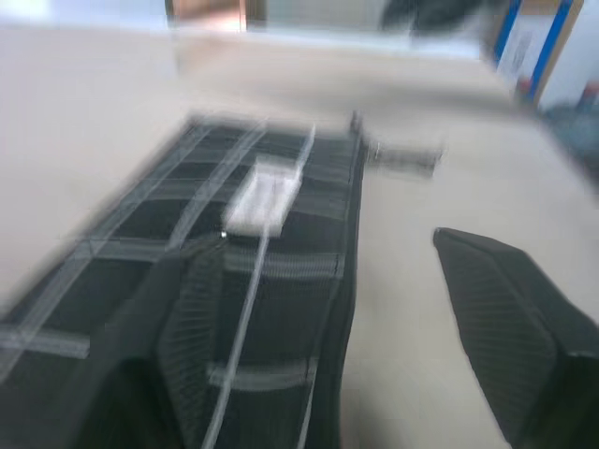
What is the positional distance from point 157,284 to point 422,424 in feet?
0.351

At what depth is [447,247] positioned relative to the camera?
0.093m

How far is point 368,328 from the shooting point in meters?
0.152

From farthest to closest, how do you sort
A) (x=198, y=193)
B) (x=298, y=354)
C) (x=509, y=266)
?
(x=198, y=193) → (x=298, y=354) → (x=509, y=266)

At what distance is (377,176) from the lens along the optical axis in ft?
0.815

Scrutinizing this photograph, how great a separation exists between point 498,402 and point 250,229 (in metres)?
0.126

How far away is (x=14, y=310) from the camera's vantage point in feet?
0.460

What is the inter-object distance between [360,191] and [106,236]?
140mm

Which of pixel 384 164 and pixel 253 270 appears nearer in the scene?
pixel 253 270

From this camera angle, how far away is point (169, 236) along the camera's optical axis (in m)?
0.171

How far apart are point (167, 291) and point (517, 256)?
2.69 inches

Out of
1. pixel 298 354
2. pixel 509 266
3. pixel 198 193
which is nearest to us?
pixel 509 266

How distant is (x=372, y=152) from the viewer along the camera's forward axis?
0.268 metres

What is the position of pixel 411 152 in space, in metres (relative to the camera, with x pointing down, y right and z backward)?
(-0.055, 0.084, -0.277)

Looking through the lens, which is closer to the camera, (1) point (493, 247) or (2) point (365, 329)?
(1) point (493, 247)

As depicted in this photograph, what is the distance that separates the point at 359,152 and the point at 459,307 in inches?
7.36

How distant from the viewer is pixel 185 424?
0.221ft

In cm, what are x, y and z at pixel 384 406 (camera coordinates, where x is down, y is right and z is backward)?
(6.4, 3.0, -13.0)

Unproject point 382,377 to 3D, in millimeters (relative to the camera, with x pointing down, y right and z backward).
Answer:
(57, 31, -138)

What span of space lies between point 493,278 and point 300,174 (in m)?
0.161

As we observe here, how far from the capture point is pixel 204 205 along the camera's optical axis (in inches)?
7.51

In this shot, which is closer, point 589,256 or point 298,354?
point 298,354

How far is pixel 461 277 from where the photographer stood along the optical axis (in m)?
0.085
